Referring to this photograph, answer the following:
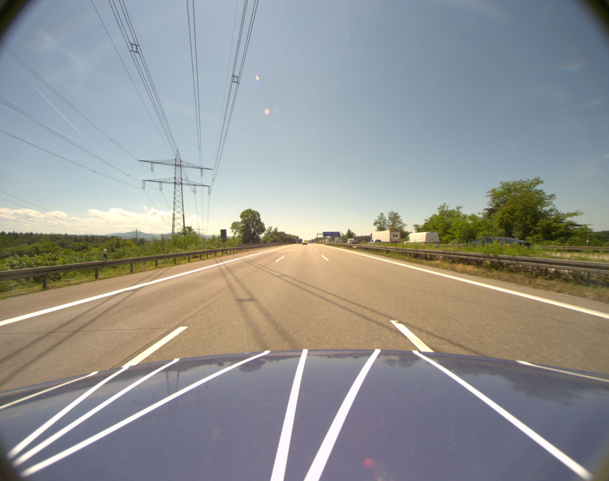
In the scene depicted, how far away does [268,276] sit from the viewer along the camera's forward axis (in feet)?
32.6

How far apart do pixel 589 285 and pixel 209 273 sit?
46.6 ft

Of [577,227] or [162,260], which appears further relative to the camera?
[577,227]

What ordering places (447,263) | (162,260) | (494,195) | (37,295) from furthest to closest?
(494,195) > (162,260) > (447,263) > (37,295)

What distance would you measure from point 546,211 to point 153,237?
1979 inches

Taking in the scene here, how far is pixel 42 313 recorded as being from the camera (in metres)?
5.33

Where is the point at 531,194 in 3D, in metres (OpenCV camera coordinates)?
(30.43, -6.51, 28.80)

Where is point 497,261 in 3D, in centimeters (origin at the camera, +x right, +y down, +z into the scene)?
(768, 73, 858)

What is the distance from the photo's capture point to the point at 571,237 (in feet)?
81.5

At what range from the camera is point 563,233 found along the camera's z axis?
26461mm

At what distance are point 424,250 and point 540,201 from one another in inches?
1166

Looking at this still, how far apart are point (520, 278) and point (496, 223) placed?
37.3 metres

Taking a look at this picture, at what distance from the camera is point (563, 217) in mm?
26478

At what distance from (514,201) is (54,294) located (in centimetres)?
4677

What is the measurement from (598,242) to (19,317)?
135 ft

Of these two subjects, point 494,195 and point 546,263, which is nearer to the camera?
point 546,263

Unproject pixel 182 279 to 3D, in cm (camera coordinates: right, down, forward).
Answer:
(-566, 167, 982)

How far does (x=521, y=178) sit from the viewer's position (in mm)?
35432

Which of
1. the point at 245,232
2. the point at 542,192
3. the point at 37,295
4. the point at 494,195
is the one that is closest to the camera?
the point at 37,295

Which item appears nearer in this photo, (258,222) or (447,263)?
(447,263)

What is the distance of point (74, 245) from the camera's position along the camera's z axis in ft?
188

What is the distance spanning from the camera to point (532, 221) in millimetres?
28746

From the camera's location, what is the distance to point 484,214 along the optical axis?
1637 inches
